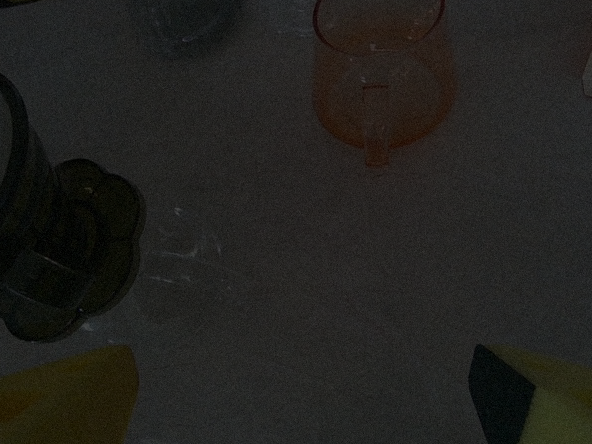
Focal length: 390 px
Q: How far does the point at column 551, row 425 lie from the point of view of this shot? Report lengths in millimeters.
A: 65 millimeters.
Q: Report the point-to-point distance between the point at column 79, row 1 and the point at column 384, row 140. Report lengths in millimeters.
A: 426 millimeters.
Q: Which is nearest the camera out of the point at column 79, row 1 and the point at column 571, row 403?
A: The point at column 571, row 403.
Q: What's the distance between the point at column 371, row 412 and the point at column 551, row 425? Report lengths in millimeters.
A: 182 millimeters.
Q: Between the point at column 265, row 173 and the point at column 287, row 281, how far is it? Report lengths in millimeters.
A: 88 millimeters.
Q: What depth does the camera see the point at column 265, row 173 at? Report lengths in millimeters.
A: 303 millimeters.
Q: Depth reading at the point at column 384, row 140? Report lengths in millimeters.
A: 221 millimeters.
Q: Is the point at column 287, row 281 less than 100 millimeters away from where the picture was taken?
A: No.
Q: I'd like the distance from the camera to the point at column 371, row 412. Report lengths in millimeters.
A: 230 millimeters.
